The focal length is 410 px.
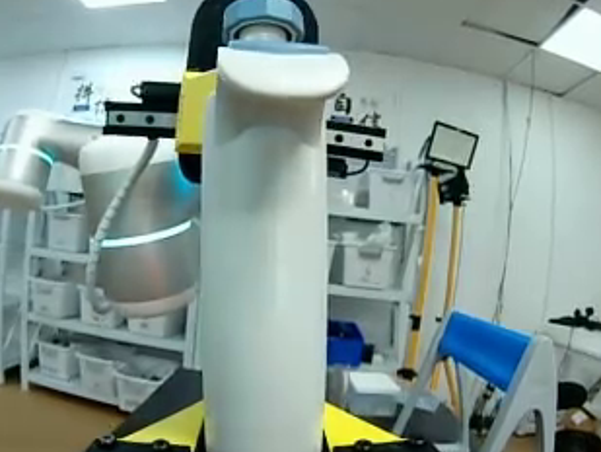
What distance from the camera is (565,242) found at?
2749 mm

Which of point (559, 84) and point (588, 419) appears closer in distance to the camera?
point (588, 419)

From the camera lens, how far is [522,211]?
2.765m

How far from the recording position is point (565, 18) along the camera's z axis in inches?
72.97

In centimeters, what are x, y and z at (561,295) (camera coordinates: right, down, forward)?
(205.3, 49.5, 271.4)

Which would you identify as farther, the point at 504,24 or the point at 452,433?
the point at 504,24

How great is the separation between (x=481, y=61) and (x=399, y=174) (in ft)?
4.331

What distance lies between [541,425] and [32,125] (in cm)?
92.5

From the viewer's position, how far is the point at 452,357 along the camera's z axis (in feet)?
1.878

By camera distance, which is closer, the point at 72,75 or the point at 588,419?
the point at 588,419

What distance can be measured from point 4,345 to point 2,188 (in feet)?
7.755

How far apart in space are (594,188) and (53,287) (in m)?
4.075

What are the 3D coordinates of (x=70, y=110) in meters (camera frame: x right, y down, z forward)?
(-1.786, -0.951, 2.795)

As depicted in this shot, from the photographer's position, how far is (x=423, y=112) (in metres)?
2.808

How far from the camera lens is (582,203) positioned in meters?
2.778

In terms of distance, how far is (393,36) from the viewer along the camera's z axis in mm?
2563

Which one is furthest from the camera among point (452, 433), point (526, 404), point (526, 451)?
point (526, 451)

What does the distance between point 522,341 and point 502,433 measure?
0.106m

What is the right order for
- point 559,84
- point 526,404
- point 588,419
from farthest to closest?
point 559,84 → point 588,419 → point 526,404

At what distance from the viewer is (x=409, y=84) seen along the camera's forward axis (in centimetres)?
282.6

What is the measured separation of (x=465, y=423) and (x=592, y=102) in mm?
3408

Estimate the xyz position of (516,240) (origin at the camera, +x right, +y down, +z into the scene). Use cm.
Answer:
(160.3, 8.3, 274.5)

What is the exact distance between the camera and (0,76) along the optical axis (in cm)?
282.1
